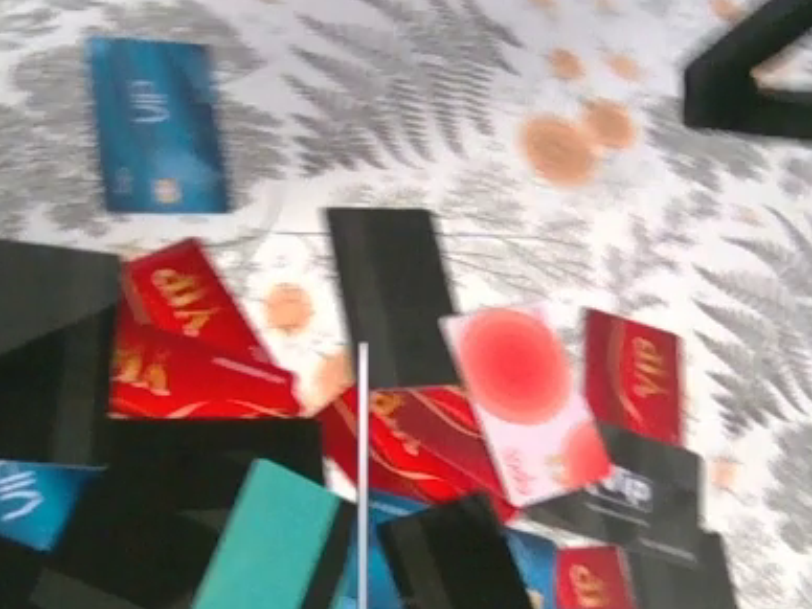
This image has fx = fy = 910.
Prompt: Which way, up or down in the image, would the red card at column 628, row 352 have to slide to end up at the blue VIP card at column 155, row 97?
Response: Up

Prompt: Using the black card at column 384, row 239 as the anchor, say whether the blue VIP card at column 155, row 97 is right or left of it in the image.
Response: Left

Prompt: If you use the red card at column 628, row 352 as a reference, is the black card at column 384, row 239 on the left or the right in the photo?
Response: Left

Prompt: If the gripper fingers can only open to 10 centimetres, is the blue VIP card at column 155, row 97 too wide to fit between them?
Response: No

